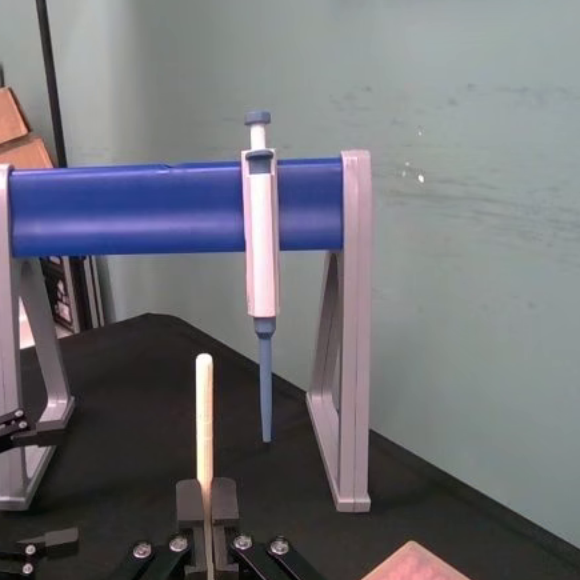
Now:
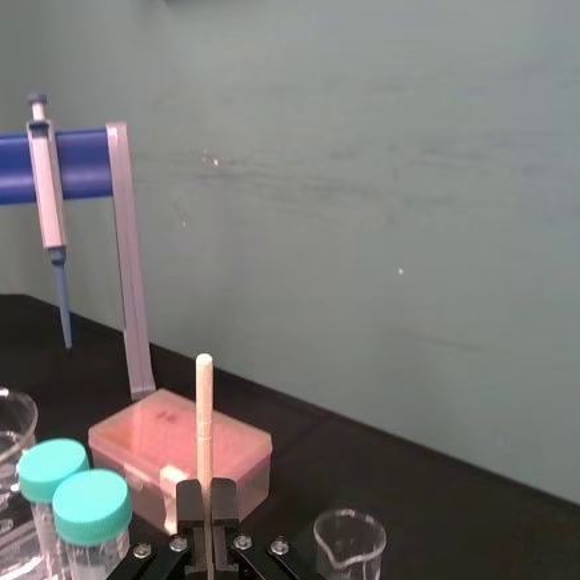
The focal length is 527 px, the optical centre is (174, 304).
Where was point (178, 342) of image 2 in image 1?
hidden
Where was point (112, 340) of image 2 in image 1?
[288, 400]
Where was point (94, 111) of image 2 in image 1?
[262, 106]
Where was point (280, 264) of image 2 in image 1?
[498, 314]
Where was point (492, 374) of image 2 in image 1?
out of view
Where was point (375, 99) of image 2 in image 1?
out of view
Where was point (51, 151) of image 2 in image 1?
[272, 190]
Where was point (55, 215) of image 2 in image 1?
[270, 275]
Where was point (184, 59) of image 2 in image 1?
[394, 48]
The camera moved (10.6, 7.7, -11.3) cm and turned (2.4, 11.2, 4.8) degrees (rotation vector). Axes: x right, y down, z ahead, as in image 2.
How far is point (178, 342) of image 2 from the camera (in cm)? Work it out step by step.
Match in image 1: hidden, so can't triangulate
Estimated depth ≈ 107.6 cm
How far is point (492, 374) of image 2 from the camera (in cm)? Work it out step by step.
Match in image 1: out of view, so can't triangulate
Estimated depth ≈ 65.4 cm
